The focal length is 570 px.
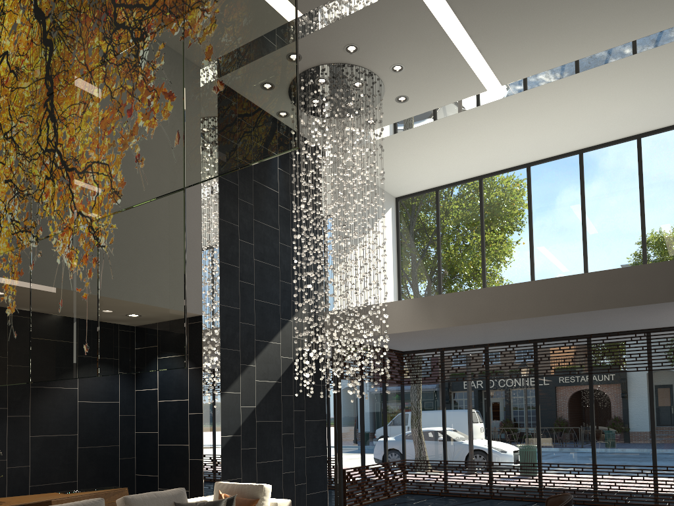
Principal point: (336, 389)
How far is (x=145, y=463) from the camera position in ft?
24.6

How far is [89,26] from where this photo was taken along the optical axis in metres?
2.10

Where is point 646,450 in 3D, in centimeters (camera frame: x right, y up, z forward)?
(484, -96, 889)

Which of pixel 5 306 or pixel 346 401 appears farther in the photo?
pixel 346 401

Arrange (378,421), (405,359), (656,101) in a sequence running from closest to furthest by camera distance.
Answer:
(656,101) < (378,421) < (405,359)

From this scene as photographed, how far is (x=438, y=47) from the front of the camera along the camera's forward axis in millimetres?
6840

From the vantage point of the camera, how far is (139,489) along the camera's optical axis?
753 cm

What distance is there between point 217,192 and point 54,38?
5.21 metres

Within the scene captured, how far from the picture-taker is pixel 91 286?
2.04 metres

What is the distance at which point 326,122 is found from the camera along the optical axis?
7.79m

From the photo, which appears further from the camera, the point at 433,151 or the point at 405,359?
the point at 405,359

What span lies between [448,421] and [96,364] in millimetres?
9227

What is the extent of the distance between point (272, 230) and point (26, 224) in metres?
6.11

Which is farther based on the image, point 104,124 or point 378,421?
point 378,421

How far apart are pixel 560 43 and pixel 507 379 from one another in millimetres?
5177

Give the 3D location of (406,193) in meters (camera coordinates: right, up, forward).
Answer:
(1.38, 3.89, 11.28)

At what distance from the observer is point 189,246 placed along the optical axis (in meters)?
6.86

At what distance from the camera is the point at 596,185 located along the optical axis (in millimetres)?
9418

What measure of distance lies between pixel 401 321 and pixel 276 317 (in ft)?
6.37

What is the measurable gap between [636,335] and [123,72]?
8871mm

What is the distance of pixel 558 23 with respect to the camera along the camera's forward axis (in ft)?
21.2

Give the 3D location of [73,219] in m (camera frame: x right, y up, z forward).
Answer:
(-0.98, 0.63, 2.12)

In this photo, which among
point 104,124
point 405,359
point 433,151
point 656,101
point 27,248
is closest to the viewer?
point 104,124
